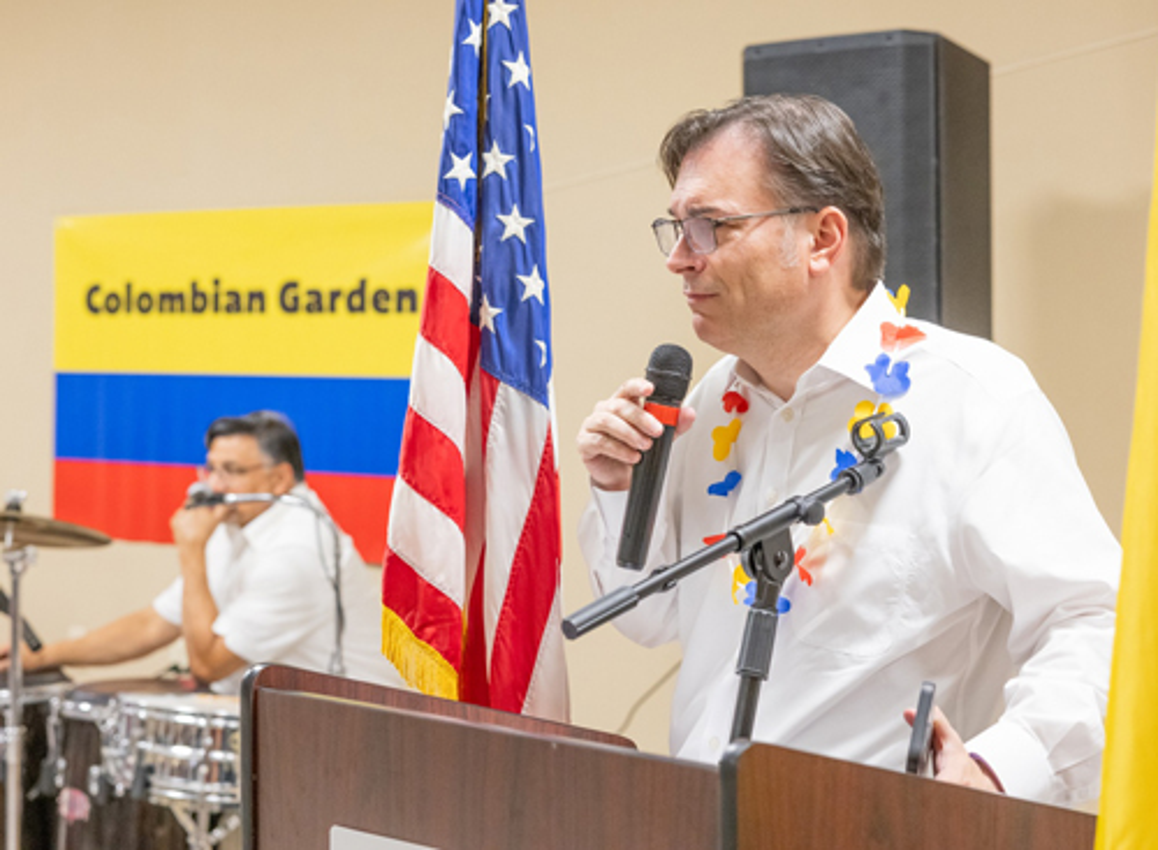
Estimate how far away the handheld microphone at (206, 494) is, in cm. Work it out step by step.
Edge pixels: (183, 506), (224, 501)
Physical span across the view: about 13.0 cm
Span in pixels = sqrt((224 - 183)^2 + (506 - 501)^2) = 41 px
Focal length: about 1340 px
Depth = focal length * physical span / span in pixels = 1340 * 13.0 / 41 = 424.9 cm
